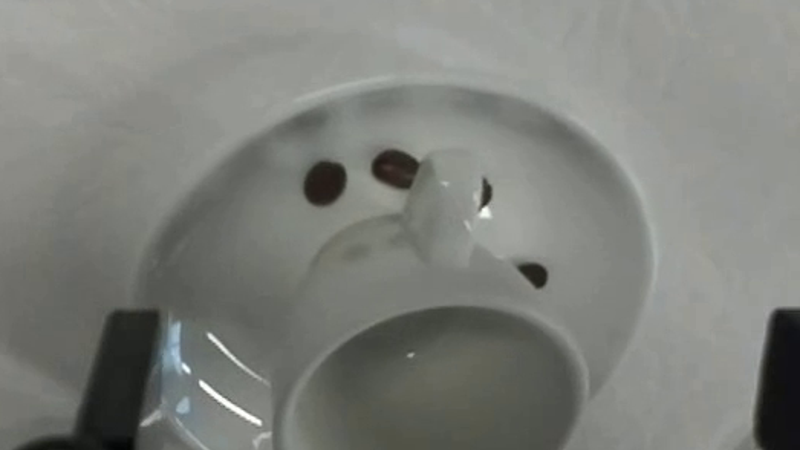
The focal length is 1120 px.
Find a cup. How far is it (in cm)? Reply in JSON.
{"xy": [429, 384], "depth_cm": 23.1}
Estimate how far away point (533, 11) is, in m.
0.239
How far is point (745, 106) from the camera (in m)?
0.256
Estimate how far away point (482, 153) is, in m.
0.248
